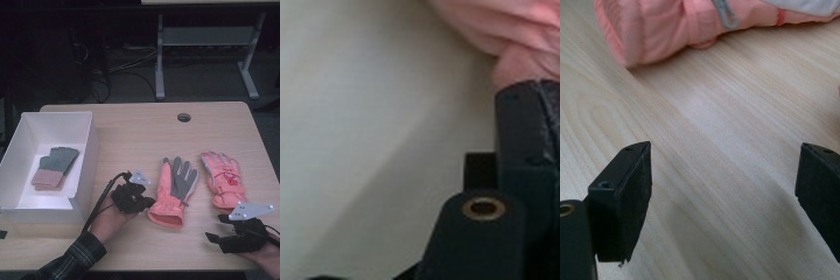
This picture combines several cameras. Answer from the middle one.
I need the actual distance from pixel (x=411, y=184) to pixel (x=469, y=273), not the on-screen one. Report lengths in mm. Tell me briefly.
About 68mm apart.
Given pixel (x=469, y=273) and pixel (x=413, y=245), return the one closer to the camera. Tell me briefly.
The closer one is pixel (x=469, y=273).
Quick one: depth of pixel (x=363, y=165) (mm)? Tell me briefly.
Somewhere near 129mm.
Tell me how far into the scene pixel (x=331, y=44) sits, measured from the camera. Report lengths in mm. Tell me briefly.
About 138mm.
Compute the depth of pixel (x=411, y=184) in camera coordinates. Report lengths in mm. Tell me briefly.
128mm from the camera.
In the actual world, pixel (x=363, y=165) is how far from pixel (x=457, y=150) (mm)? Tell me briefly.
It's about 23mm.
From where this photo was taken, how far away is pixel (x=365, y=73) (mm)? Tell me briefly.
Estimated at 136mm.
